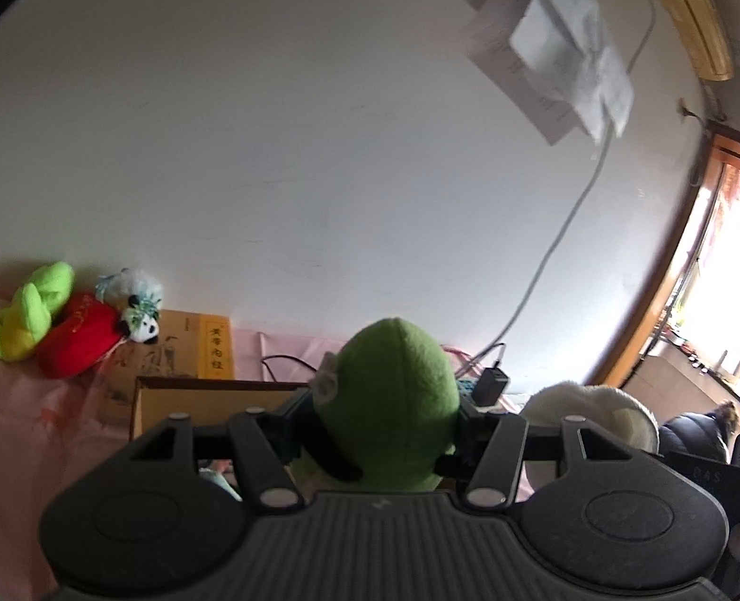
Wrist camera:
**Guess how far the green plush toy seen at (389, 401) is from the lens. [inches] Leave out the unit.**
4.0

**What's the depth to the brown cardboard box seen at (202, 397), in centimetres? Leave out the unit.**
29.4

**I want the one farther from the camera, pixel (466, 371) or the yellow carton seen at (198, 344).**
pixel (466, 371)

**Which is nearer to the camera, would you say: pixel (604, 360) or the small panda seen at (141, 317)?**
small panda seen at (141, 317)

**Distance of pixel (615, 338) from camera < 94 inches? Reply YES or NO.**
YES

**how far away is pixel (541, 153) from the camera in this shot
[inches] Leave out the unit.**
25.9

